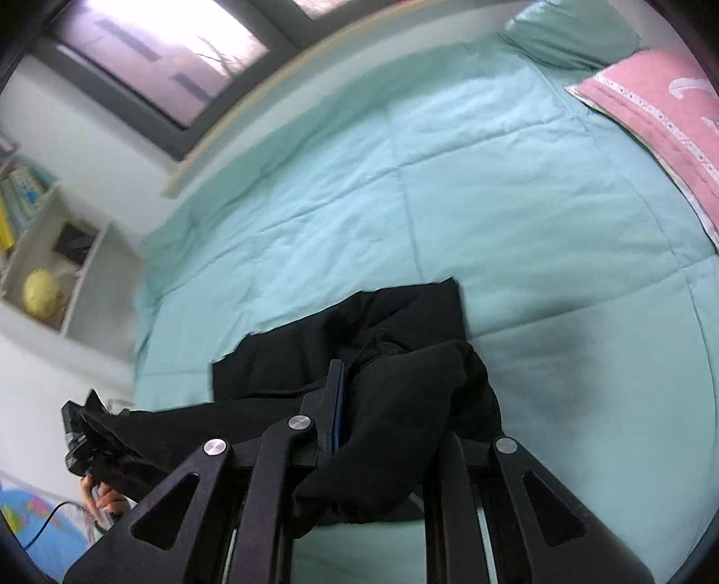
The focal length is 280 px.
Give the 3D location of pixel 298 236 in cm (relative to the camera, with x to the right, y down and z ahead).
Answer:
(-13.1, -14.7, 60.2)

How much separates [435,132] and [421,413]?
587 mm

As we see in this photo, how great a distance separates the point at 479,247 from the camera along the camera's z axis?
38.0 cm

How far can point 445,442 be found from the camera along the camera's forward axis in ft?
0.239

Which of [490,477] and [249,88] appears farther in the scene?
[249,88]

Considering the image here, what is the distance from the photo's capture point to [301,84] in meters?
0.582

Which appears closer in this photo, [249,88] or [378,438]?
[378,438]

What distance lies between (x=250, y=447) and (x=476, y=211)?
440 mm

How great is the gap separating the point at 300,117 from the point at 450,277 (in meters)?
0.656

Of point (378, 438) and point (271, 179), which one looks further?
point (271, 179)

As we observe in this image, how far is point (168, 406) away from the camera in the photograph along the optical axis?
66.7 cm

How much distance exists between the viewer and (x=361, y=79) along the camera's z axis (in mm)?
577

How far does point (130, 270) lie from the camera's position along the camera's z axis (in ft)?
3.493

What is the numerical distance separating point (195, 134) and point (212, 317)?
2.259 feet

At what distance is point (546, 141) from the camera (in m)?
0.357

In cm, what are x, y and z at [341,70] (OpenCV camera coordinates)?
(-4.1, -62.1, 55.3)

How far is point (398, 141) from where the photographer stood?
1.759 ft
